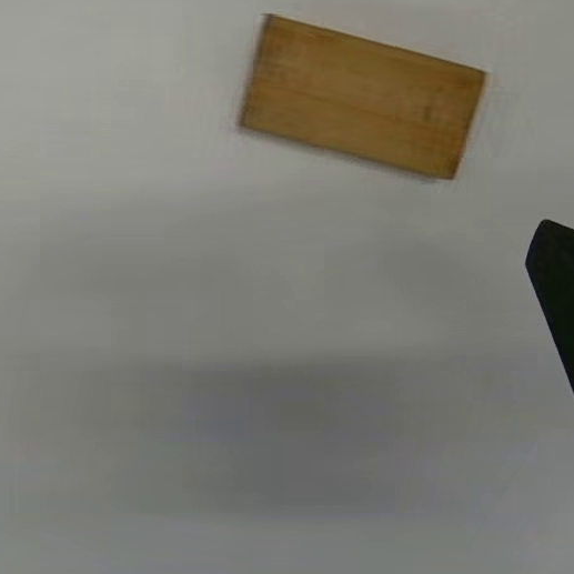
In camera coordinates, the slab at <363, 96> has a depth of 205 mm.
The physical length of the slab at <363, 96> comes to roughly 65 mm.
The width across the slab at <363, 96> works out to 32 mm.
